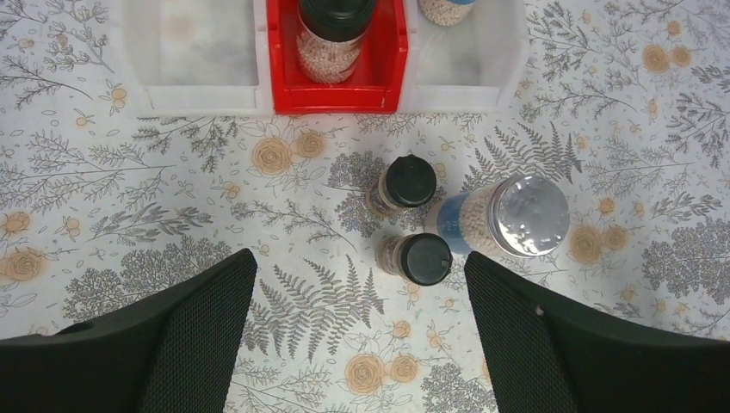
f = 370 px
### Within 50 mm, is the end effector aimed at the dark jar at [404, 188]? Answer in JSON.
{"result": false}

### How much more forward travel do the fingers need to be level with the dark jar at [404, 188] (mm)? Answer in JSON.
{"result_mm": 115}

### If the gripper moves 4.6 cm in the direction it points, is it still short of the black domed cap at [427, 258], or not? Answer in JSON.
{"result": true}

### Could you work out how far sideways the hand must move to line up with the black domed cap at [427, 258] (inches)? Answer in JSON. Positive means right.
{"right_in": 1.9}

